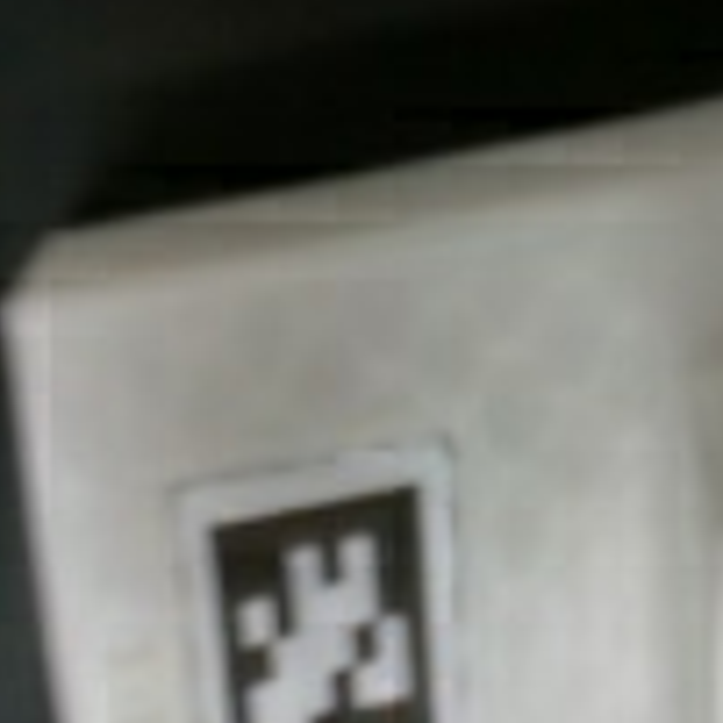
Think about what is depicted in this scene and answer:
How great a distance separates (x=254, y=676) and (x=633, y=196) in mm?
43

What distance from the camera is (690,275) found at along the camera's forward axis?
0.10 m

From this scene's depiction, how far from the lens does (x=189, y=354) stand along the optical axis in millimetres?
102

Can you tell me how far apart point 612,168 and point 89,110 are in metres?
0.05

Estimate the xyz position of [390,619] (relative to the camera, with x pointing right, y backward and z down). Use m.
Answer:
(0.003, -0.105, 0.014)

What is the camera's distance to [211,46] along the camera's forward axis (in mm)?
110

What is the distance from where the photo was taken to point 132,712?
0.11m

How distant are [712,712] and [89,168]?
0.07 m

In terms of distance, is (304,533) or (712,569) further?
(304,533)

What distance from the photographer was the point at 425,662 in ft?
0.34

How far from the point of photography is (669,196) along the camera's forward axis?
0.314 feet

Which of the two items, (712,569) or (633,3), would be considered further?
(633,3)

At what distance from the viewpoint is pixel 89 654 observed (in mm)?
108

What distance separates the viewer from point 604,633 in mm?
103

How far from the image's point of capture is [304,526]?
4.09 inches

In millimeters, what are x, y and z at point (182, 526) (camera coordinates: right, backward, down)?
(-16, -105, 9)

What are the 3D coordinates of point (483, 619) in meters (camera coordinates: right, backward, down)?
(0.011, -0.104, 0.013)

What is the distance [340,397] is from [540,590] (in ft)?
0.07

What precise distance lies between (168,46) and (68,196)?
13 mm

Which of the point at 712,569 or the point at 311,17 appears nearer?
the point at 712,569

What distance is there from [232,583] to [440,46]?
34 mm
